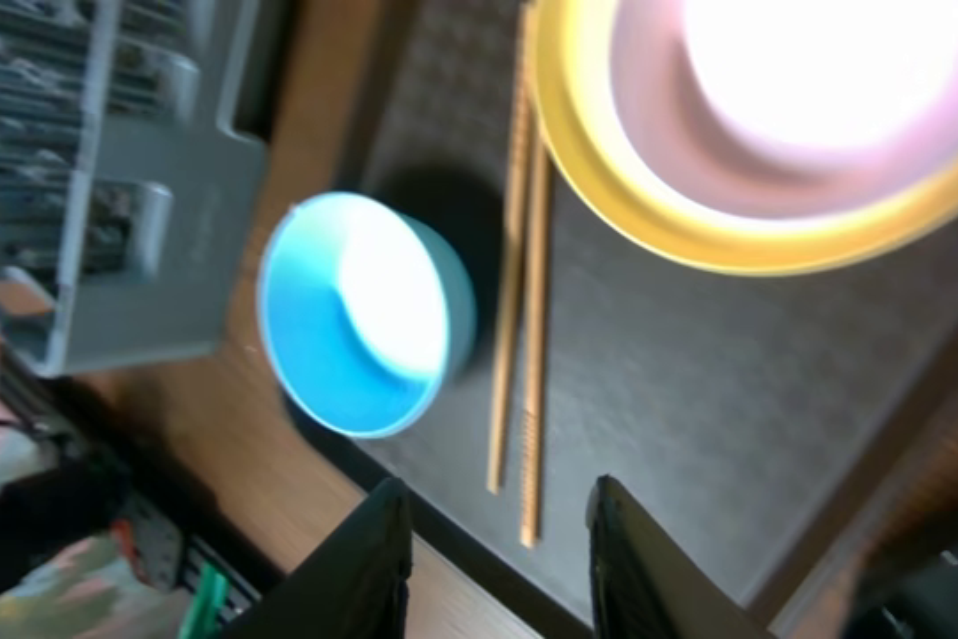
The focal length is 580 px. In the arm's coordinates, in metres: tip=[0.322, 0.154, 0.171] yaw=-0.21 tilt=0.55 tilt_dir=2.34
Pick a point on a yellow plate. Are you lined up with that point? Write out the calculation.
Yellow plate: pixel (701, 238)
Where the gripper would land: (681, 349)
Error right in the picture ≈ 0.007 m
Error up in the picture ≈ 0.049 m
Picture right, in the arm's axes = (cos(yaw), sin(yaw)) = (cos(-0.21), sin(-0.21)) = (0.978, -0.208)
Picture up, in the arm's axes = (-sin(yaw), cos(yaw)) = (0.208, 0.978)
Move = error right · picture right + error up · picture up = 0.007 · (0.978, -0.208) + 0.049 · (0.208, 0.978) = (0.017, 0.046) m
Goal = tip + move = (0.322, 0.154) + (0.017, 0.046) = (0.339, 0.200) m
Length of the move = √(0.017² + 0.046²) = 0.049 m
Lined up (within 0.02 m)? 0.049 ≥ 0.02, so no
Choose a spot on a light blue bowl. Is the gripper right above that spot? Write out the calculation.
Light blue bowl: pixel (366, 396)
Where the gripper would land: (681, 349)
Error right in the picture ≈ -0.165 m
Error up in the picture ≈ -0.038 m
Picture right, in the arm's axes = (cos(yaw), sin(yaw)) = (cos(-0.21), sin(-0.21)) = (0.978, -0.208)
Picture up, in the arm's axes = (-sin(yaw), cos(yaw)) = (0.208, 0.978)
Move = error right · picture right + error up · picture up = -0.165 · (0.978, -0.208) + (-0.038) · (0.208, 0.978) = (-0.169, -0.003) m
Goal = tip + move = (0.322, 0.154) + (-0.169, -0.003) = (0.153, 0.151) m
Length of the move = √((-0.169)² + (-0.003)²) = 0.169 m
Lined up (within 0.02 m)? 0.169 ≥ 0.02, so no
